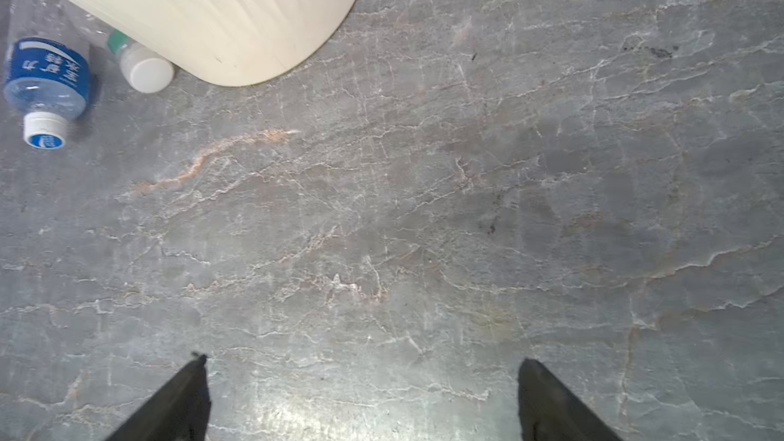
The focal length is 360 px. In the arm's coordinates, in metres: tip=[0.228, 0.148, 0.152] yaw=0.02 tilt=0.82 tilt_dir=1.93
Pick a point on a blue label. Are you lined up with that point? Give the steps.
Blue label: at (41, 59)
Going straight down, the gripper lands at: (434, 328)
Gap right in the picture ≈ -0.341 m
Gap up in the picture ≈ 0.217 m
Picture right, in the arm's axes = (cos(yaw), sin(yaw)) = (cos(0.02), sin(0.02)) = (1.000, 0.020)
Picture up, in the arm's axes = (-sin(yaw), cos(yaw)) = (-0.020, 1.000)
Move = gap right × picture right + gap up × picture up = -0.341 × (1.000, 0.020) + 0.217 × (-0.020, 1.000) = (-0.345, 0.210) m
New position = tip + move = (0.228, 0.148) + (-0.345, 0.210) = (-0.117, 0.358) m
Length of the move = √((-0.345)² + 0.210²) = 0.404 m
Lined up (within 0.02 m)? 0.404 ≥ 0.02, so no
